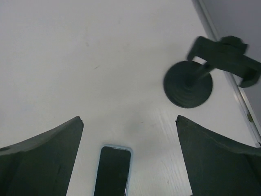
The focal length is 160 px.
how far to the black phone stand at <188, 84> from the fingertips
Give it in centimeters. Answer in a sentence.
It's 24.9cm.

